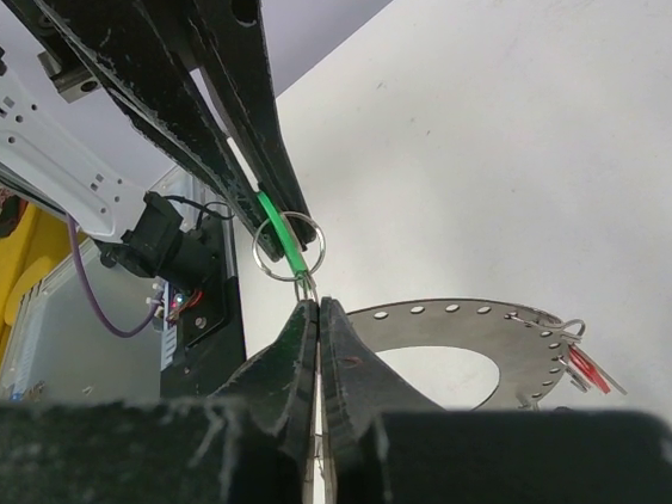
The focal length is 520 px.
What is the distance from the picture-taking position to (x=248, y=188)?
0.531 ft

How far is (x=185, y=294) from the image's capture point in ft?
2.143

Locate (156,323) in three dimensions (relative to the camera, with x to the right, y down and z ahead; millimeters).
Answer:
(-237, 94, 676)

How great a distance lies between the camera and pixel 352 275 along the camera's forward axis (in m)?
0.501

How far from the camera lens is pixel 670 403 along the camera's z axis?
0.297m

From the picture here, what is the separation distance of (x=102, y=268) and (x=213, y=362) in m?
0.423

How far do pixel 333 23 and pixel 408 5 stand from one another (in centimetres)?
14.1

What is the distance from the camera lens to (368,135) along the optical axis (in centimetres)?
60.0

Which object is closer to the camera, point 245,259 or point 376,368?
point 376,368

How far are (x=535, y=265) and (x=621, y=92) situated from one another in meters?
0.165

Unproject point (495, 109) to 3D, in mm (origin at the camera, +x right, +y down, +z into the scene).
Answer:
(154, -137, 497)

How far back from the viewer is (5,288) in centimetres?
254.4

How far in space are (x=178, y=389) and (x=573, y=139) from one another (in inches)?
18.59

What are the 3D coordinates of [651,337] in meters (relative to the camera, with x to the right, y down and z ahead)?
(0.194, 0.053, 0.320)

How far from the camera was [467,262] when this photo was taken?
16.87 inches

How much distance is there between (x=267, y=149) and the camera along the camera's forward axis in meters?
0.160

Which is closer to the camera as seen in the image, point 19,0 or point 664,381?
point 19,0

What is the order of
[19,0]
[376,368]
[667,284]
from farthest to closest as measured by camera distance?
1. [667,284]
2. [19,0]
3. [376,368]

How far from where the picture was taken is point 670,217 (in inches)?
13.71

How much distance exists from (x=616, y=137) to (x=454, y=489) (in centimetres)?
44.0

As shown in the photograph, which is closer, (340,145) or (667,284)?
(667,284)

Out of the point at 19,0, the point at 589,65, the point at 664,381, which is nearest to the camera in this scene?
the point at 19,0

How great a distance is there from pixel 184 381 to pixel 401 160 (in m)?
0.341
